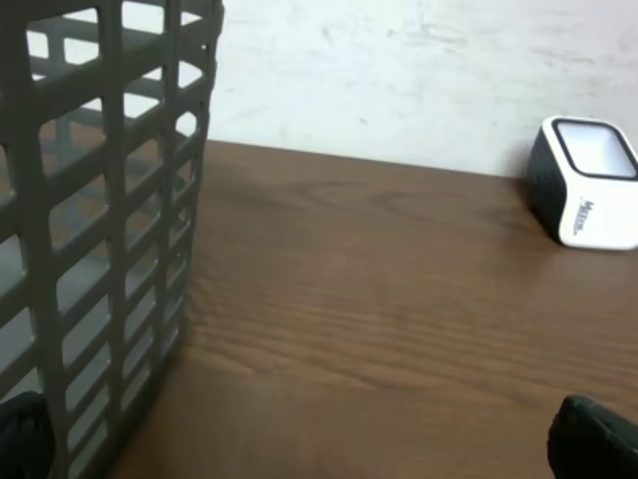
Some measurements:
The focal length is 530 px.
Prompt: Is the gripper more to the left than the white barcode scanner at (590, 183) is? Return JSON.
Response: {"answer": true}

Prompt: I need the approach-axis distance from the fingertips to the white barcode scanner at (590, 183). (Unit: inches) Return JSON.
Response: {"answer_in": 14.2}

